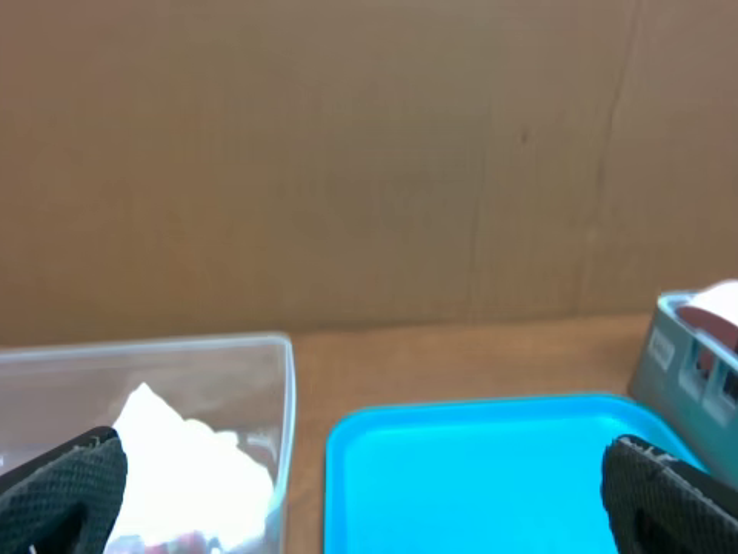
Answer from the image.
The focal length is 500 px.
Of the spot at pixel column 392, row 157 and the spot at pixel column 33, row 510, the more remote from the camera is the spot at pixel column 392, row 157.
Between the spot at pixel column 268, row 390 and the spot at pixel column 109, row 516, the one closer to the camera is the spot at pixel column 109, row 516.
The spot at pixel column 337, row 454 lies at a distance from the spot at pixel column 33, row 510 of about 38.2 centimetres.
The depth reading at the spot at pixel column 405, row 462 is 42.9 centimetres.
